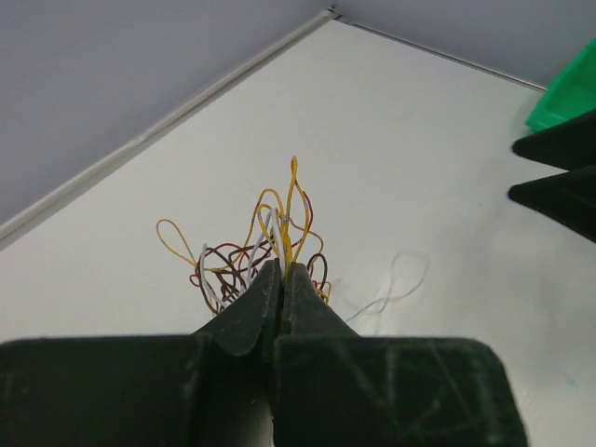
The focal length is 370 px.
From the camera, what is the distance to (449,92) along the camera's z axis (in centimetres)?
62.3

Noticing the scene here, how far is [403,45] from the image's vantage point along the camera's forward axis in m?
0.71

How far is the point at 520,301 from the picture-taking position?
40.7 centimetres

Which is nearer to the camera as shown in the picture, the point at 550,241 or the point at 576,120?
the point at 576,120

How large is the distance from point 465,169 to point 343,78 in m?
0.28

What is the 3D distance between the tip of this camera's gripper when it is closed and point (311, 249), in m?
0.31

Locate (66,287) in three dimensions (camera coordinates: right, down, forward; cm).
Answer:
(-28.7, 7.2, 44.3)

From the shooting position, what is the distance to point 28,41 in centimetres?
42.0

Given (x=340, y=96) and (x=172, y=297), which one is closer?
(x=172, y=297)

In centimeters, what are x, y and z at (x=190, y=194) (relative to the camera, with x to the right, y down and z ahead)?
(-15.7, -4.9, 51.9)

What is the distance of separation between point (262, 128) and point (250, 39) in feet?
0.74

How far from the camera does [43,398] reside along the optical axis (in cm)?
3.1

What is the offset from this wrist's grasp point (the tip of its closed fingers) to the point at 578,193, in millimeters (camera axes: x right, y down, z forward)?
(206, -42, 110)

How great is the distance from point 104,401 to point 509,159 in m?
0.60

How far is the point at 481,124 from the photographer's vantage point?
1.882ft

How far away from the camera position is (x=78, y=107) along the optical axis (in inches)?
19.85

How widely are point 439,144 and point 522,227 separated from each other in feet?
0.56

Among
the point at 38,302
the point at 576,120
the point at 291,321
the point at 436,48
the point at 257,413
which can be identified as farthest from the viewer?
the point at 436,48

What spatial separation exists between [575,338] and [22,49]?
0.69m

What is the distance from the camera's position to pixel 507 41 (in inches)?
25.68

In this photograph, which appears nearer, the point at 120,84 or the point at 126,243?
the point at 126,243

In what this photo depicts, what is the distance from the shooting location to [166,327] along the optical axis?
40.9 centimetres

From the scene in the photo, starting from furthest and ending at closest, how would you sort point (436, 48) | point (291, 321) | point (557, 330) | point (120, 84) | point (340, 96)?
point (436, 48)
point (340, 96)
point (120, 84)
point (557, 330)
point (291, 321)

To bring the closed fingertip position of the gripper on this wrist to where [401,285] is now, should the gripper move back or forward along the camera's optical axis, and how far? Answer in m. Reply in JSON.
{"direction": "forward", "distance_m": 0.275}

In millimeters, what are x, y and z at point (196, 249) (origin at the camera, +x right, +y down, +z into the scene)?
(-134, 26, 467)

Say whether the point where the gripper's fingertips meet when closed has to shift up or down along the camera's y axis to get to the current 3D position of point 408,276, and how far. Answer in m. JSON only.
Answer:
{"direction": "down", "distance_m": 0.040}

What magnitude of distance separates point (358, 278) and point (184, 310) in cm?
20.5
